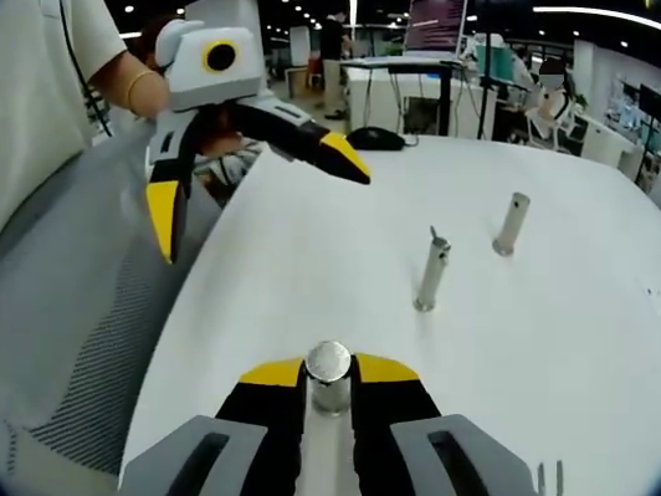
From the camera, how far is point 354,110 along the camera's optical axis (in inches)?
74.70

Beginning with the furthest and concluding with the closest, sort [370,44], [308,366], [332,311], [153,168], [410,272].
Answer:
[370,44] > [410,272] > [332,311] > [153,168] > [308,366]

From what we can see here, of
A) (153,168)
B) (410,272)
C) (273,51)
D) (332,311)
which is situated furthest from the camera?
(273,51)

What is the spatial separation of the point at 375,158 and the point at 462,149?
195 millimetres

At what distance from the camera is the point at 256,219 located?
300 mm

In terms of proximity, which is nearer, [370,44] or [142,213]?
[142,213]

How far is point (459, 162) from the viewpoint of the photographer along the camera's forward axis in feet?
1.329

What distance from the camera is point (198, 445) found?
0.142 feet

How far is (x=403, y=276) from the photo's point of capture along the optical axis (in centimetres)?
22.2

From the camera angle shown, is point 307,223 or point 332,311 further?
point 307,223

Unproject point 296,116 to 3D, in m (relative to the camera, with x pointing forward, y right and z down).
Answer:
(0.180, -0.025, -0.100)

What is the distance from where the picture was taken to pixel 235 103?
171 mm

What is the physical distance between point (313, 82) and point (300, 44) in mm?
1286

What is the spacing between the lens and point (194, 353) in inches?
6.70

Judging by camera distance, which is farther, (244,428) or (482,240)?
(482,240)

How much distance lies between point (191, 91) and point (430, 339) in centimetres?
24.1

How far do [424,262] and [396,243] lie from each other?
1.43 inches

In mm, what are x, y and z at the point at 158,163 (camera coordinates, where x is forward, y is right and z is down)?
(131, -106, -51)

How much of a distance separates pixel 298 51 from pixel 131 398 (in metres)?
5.883

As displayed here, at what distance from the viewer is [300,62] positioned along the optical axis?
444.0 cm

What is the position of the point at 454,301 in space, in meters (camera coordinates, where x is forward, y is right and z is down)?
(0.197, 0.102, 0.044)

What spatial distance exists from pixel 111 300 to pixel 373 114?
204.2 cm

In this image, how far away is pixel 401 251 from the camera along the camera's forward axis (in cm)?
24.6
